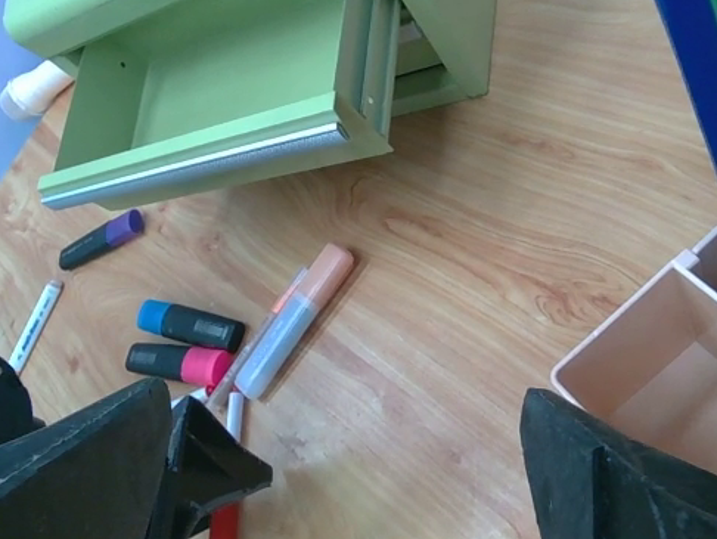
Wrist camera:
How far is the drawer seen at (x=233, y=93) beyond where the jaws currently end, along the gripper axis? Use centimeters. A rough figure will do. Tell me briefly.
31 cm from the fingertips.
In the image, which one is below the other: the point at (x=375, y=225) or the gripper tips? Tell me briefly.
The gripper tips appear below the point at (x=375, y=225) in the image.
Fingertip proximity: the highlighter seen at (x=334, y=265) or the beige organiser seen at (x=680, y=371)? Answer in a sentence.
Go with the beige organiser.
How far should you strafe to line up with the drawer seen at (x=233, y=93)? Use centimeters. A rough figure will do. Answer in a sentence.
It comes to 9 cm to the left.
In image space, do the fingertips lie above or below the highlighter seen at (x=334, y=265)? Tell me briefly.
The fingertips appear below the highlighter seen at (x=334, y=265) in the photo.
